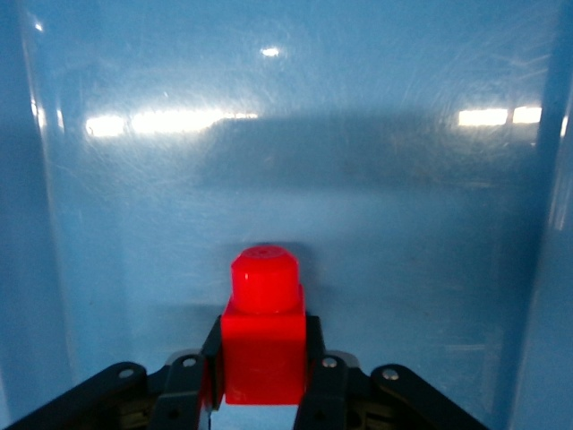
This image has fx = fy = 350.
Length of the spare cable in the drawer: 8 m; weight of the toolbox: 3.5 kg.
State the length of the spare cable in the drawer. The spare cable in the drawer is 8 m long.
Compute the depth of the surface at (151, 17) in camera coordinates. 133 mm
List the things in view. A red block with a rounded knob on top, black gripper fingers and a blue plastic bin are in view.
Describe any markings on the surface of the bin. The blue surface has fine, light scratches and bright glare spots.
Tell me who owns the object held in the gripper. Can't tell from the photo.
